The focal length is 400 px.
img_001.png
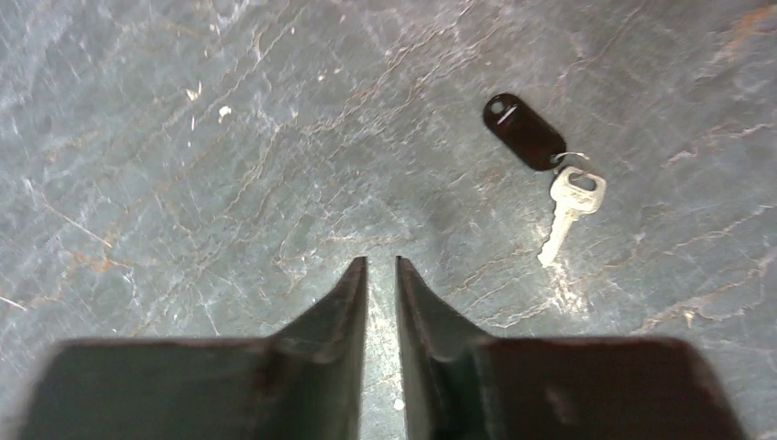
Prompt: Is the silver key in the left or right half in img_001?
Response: Right

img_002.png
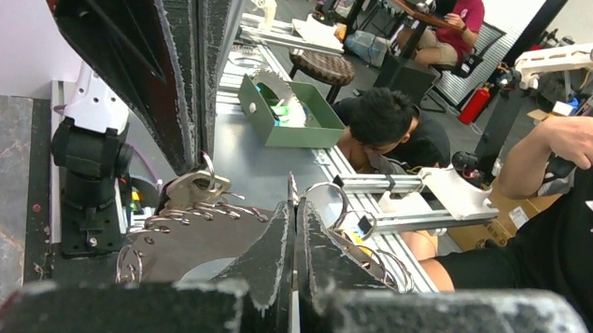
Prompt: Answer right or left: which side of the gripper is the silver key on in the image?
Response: Left

